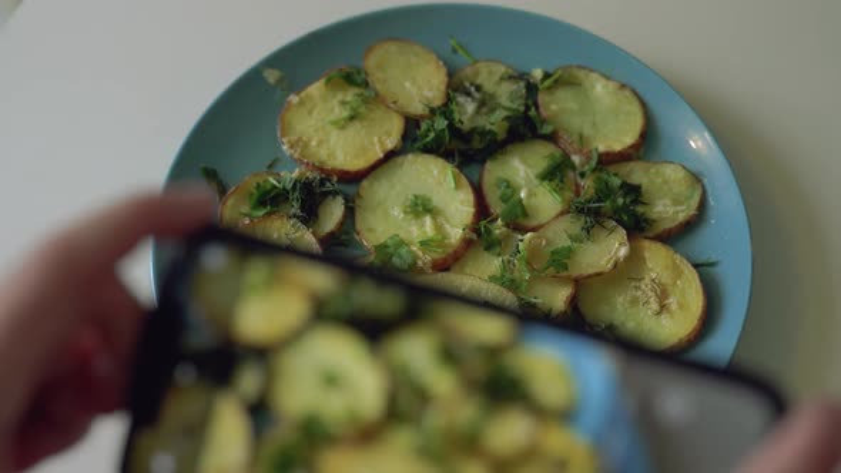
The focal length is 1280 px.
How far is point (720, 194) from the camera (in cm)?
54.9
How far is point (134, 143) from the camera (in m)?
0.59
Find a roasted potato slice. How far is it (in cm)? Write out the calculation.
Position in the image: (647, 298)
Opposite edges: (579, 292), (706, 304)
Span in the image = √((706 - 579)² + (304 - 292)²) = 128 px
Real span ≈ 5.3 cm
Depth = focal length · real span / span in the image = 1280 · 5.3 / 128 = 53.0 cm
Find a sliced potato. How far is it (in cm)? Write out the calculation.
Position in the image: (418, 208)
Opposite edges: (359, 185), (469, 225)
Span in the image = √((469 - 359)² + (225 - 185)²) = 117 px
Real span ≈ 5.1 cm
Depth = focal length · real span / span in the image = 1280 · 5.1 / 117 = 55.8 cm
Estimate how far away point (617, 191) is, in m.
0.55
